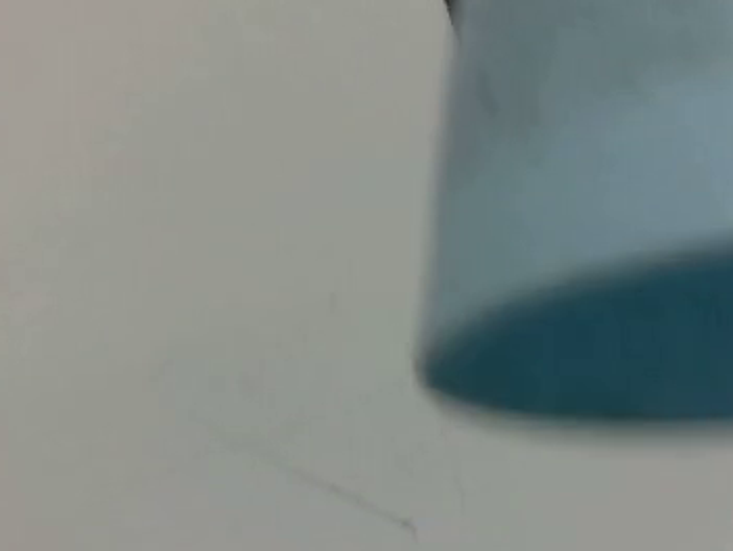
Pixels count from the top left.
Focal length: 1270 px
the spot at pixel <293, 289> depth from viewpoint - 0.573 m
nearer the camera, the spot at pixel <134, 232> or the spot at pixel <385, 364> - the spot at pixel <134, 232>
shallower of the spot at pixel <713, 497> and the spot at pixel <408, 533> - the spot at pixel <408, 533>
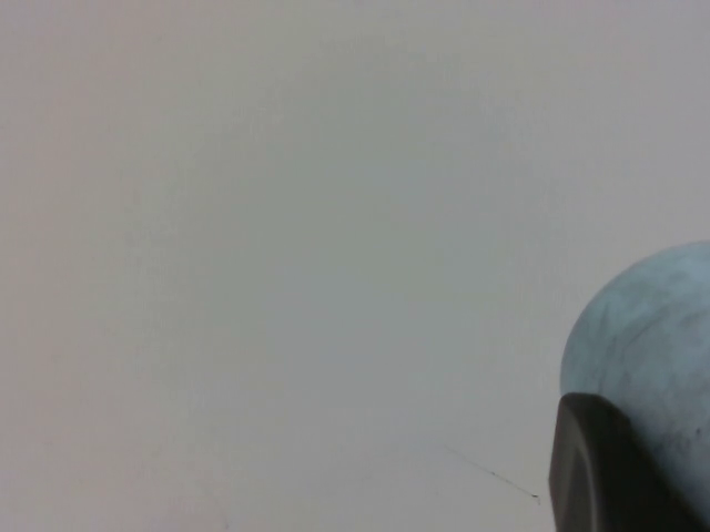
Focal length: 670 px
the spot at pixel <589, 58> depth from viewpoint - 0.497 m
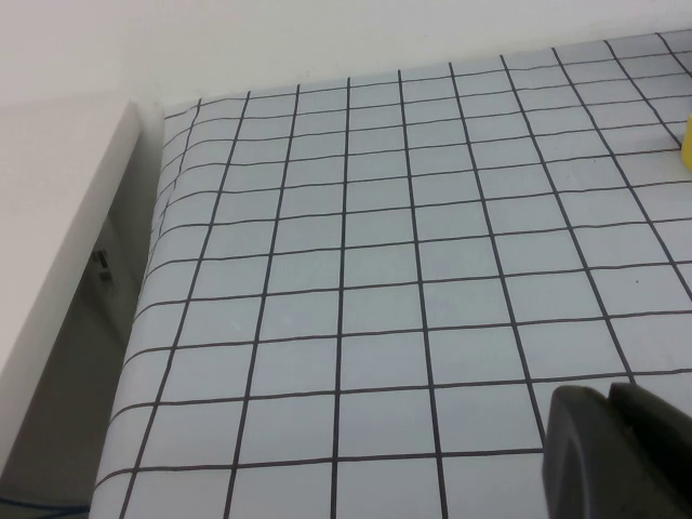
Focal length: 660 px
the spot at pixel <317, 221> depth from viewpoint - 0.463 m
